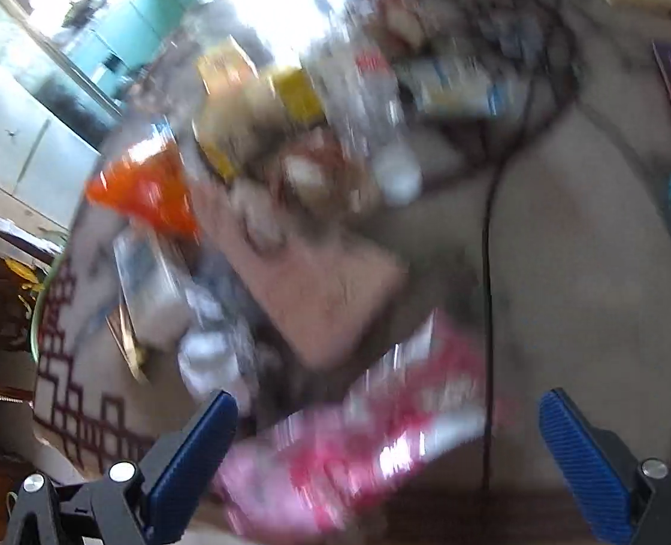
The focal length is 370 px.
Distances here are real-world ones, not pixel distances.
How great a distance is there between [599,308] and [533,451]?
95 millimetres

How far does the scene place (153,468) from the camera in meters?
0.07

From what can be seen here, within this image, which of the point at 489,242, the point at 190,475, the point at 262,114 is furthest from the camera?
the point at 262,114

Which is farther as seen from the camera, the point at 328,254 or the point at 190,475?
the point at 328,254

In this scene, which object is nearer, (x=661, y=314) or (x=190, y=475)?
(x=190, y=475)

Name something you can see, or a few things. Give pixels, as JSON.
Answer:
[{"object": "pink wrapper", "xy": [367, 439]}]

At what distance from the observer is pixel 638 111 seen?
8.16 inches

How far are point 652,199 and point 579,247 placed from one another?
7.7 cm

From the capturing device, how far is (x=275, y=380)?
9.37 inches

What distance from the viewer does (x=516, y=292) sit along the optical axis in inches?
7.96

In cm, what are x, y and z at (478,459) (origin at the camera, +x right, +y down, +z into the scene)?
(7.8, 10.6, 17.8)

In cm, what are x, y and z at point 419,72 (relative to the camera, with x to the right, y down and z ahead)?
(6.6, -17.1, 27.4)

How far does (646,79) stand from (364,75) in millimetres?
265

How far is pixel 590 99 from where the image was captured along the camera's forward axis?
0.745 ft

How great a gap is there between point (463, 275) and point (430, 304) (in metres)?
0.03

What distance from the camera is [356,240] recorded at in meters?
0.25

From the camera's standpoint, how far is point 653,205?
0.18 m

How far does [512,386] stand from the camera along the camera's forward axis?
0.18 m
